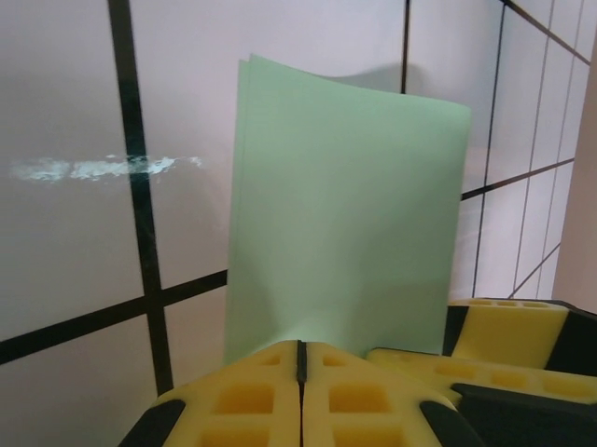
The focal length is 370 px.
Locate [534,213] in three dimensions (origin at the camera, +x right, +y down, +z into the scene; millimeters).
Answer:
(209, -11, 321)

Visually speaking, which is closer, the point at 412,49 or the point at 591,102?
the point at 412,49

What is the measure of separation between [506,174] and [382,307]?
16.9cm

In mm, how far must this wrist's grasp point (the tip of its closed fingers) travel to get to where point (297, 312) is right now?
19

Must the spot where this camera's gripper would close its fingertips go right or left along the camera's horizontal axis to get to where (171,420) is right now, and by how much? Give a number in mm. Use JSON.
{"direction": "left", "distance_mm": 22}

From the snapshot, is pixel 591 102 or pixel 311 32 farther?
pixel 591 102

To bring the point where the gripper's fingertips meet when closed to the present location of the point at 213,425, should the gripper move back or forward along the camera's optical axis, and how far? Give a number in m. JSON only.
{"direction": "back", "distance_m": 0.036}

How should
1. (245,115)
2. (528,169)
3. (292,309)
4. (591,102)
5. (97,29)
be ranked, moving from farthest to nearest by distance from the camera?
(591,102)
(528,169)
(292,309)
(245,115)
(97,29)

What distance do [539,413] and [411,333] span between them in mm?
60

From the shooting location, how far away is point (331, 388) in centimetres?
7.0

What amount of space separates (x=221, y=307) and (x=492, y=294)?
238 millimetres

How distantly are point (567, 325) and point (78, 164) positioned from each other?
7.24 inches

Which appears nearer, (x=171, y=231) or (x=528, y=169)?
(x=171, y=231)

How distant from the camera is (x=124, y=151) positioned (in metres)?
0.069

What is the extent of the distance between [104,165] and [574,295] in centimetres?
58.9

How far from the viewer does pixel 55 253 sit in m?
0.063

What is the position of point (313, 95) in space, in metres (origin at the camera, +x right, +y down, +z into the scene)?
(0.005, -0.036, 0.102)

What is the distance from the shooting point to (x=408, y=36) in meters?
0.131

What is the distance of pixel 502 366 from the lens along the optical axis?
0.316 feet

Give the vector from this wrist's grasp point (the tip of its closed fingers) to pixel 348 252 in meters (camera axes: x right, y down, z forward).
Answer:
(0.015, -0.025, 0.027)

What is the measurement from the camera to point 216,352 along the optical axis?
93mm

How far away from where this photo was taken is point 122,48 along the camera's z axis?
0.066 meters

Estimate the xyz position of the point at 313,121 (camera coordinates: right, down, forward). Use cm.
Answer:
(0.5, -2.9, 10.3)

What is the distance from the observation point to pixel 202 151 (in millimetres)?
81

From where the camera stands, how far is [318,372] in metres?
0.074

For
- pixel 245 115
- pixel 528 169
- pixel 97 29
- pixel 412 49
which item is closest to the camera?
pixel 97 29

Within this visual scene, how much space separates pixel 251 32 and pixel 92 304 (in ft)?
0.222
